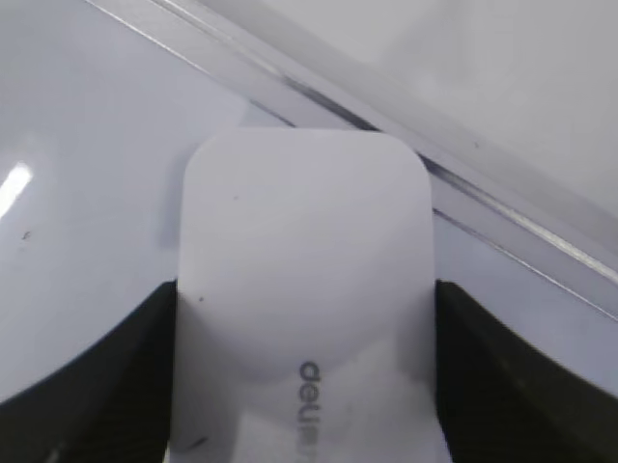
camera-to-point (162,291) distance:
10.7 cm.
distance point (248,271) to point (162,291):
2.0 cm.
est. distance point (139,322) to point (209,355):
2.1 cm.
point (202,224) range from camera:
11.1 cm.
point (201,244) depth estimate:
11.0 cm.
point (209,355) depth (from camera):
10.7 cm.
